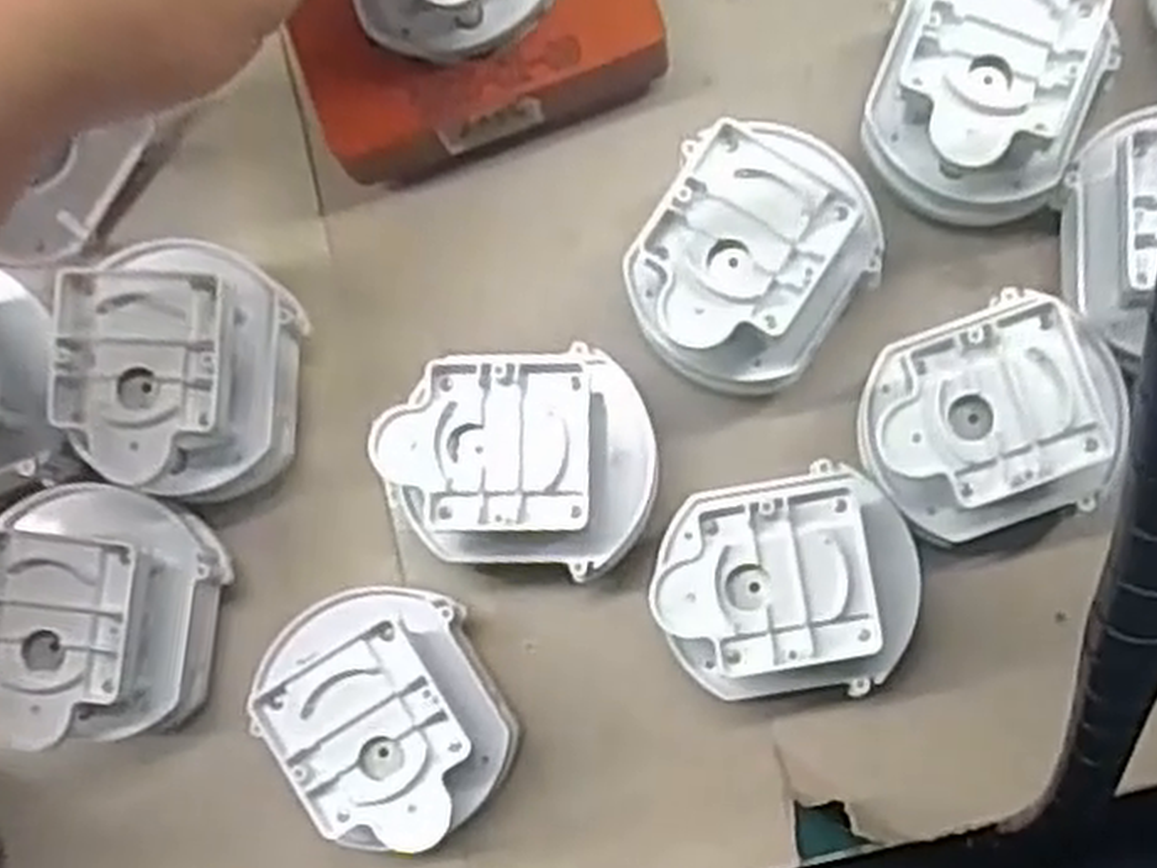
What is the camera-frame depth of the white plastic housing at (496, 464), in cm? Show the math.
Edge pixels: (370, 464), (659, 464)
Actual size across the line of sight ≈ 8.0 cm
Size in pixels = 659 - 370 = 289 px
Focal length ≈ 1260 px
Depth = focal length · actual size / size in pixels = 1260 · 8.0 / 289 = 34.9 cm
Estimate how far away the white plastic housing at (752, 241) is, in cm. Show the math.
Edge pixels: (834, 149), (664, 362)
Actual size across the line of sight ≈ 7.6 cm
Size in pixels = √((834 - 664)² + (362 - 149)²) = 273 px
Depth = focal length · actual size / size in pixels = 1260 · 7.6 / 273 = 35.1 cm
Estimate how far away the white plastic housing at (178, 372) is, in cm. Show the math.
Edge pixels: (178, 240), (180, 503)
Actual size across the line of sight ≈ 7.4 cm
Size in pixels = √((180 - 178)² + (503 - 240)²) = 263 px
Depth = focal length · actual size / size in pixels = 1260 · 7.4 / 263 = 35.5 cm
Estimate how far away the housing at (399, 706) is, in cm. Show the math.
Edge pixels: (314, 605), (462, 827)
Actual size across the line of sight ≈ 7.4 cm
Size in pixels = √((462 - 314)² + (827 - 605)²) = 267 px
Depth = focal length · actual size / size in pixels = 1260 · 7.4 / 267 = 34.9 cm
